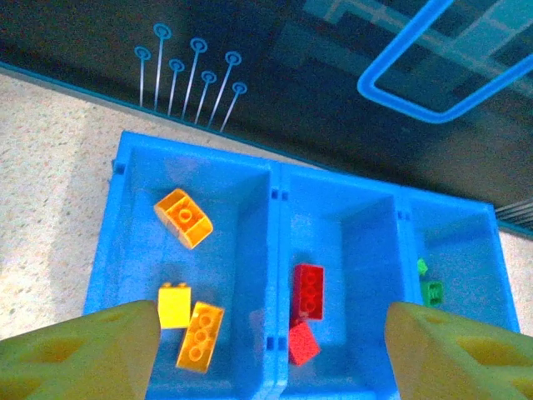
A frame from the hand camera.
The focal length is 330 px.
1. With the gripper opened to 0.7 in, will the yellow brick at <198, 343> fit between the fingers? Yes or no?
no
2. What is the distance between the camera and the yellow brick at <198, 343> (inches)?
approx. 13.1 in
